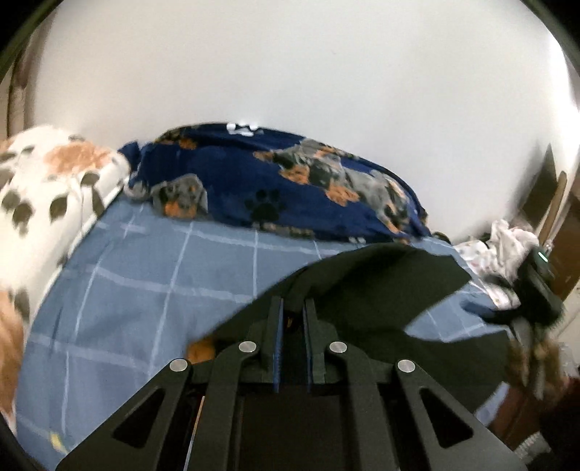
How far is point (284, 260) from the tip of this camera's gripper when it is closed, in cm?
26.7

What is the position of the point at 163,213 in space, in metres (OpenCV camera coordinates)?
(-0.244, -0.062, 0.375)

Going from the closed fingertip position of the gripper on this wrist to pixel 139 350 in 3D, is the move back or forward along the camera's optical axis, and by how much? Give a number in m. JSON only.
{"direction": "forward", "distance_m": 0.057}

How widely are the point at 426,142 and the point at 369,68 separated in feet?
1.050

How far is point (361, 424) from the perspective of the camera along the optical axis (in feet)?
0.139

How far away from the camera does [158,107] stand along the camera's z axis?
389 mm

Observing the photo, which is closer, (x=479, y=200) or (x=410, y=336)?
(x=410, y=336)

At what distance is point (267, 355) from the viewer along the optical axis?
74 mm

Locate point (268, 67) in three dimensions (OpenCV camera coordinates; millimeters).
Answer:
(-53, -410, 391)

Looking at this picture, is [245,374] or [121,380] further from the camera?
[121,380]

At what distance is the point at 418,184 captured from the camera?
687 mm

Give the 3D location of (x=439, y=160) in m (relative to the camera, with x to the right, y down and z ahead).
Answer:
(0.538, -0.307, 0.633)

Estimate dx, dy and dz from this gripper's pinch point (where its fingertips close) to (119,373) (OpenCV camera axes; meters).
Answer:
(-0.179, 0.099, 0.022)

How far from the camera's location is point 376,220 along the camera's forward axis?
0.495 m

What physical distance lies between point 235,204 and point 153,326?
260mm

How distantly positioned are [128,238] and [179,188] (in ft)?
0.427

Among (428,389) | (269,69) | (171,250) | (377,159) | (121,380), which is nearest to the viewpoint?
(428,389)

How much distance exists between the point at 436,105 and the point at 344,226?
1.755 feet

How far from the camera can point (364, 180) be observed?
0.509 meters

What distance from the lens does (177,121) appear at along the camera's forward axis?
1.399 feet

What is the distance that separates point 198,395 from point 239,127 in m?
0.530

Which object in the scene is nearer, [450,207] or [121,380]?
[121,380]

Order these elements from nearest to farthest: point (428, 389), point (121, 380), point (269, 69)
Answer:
point (428, 389)
point (121, 380)
point (269, 69)

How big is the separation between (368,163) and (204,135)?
431 mm

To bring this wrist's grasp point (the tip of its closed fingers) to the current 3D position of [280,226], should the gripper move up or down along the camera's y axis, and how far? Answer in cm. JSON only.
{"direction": "up", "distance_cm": 7.2}

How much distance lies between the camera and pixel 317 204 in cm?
44.0

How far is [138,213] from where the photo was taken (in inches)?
14.11
